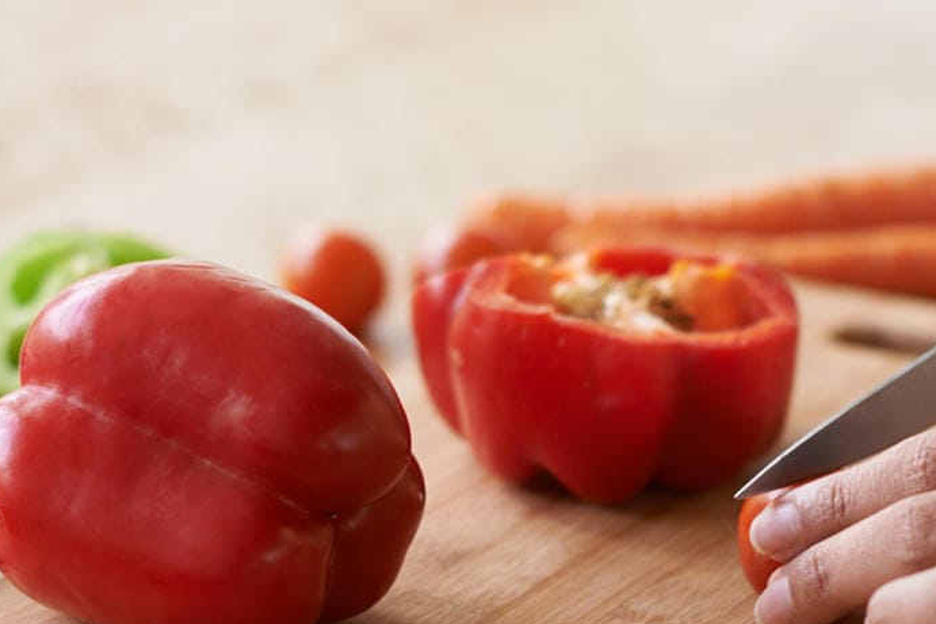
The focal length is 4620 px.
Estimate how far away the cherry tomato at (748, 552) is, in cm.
102.9
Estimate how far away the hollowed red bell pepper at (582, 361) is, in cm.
108.4
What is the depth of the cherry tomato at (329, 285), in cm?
123.7
